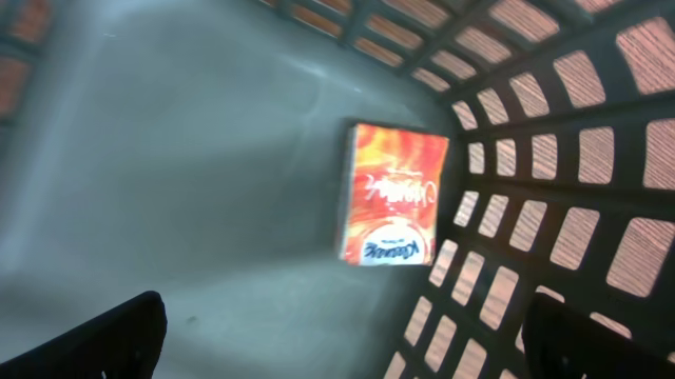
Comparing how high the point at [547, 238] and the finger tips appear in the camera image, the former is higher.
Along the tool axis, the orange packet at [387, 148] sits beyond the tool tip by 110mm.
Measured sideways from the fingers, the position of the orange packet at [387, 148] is 28mm right.
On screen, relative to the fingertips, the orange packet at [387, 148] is higher.
